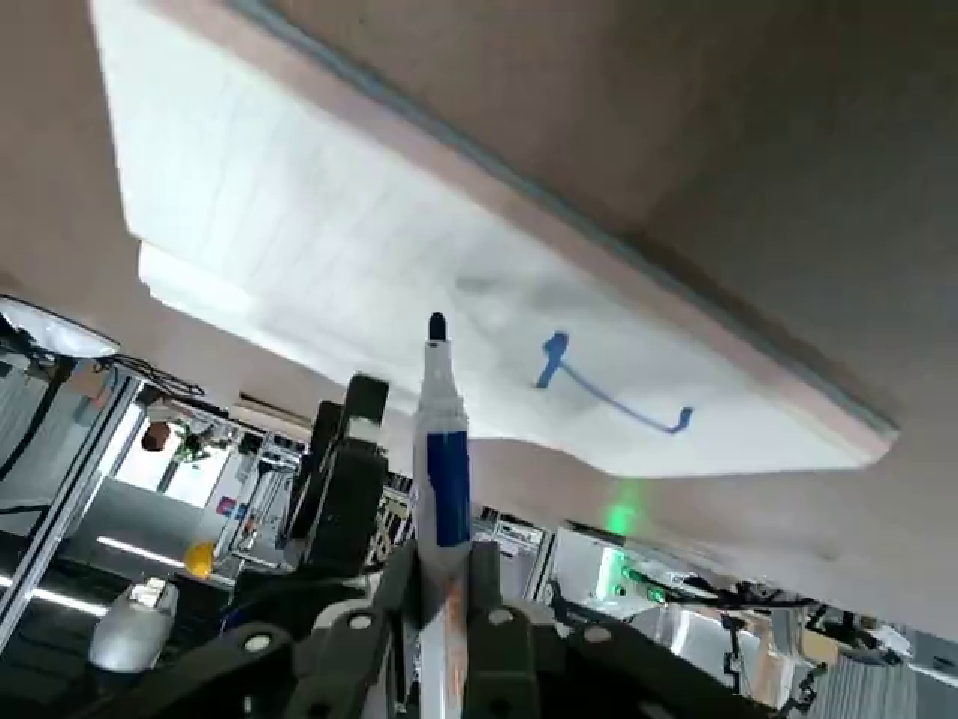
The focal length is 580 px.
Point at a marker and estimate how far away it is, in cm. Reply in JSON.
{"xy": [440, 453], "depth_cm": 13.9}
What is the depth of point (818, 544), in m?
0.359
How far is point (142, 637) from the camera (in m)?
0.247
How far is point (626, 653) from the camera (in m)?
0.096
